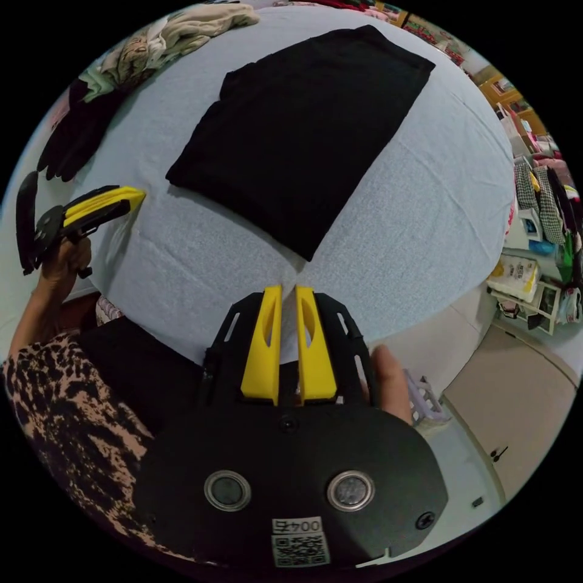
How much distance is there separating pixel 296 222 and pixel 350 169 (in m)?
0.095

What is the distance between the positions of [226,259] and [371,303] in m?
0.195

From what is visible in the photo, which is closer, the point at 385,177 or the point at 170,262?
the point at 385,177

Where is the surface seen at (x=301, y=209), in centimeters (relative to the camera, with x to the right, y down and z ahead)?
(1.4, -10.0, 17.5)

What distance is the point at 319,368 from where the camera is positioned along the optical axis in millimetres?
69

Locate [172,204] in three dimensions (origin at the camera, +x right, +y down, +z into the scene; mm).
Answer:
(-166, -134, 188)

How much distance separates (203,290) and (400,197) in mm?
291

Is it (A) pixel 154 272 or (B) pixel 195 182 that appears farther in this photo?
(A) pixel 154 272

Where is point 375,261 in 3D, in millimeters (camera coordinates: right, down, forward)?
(107, -46, 194)

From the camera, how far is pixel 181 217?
0.193 meters

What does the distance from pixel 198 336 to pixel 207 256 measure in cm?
12.3

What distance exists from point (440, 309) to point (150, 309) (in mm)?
473

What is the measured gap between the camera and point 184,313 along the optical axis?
231 mm

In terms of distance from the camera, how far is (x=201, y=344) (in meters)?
0.243

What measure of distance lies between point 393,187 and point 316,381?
23.7 centimetres

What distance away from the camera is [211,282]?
0.705ft

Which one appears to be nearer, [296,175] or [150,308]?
[296,175]

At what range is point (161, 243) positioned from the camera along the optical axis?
0.670ft

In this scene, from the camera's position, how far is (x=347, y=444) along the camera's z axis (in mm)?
39

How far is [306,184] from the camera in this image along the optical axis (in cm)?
16.6

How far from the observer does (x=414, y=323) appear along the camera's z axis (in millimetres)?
210
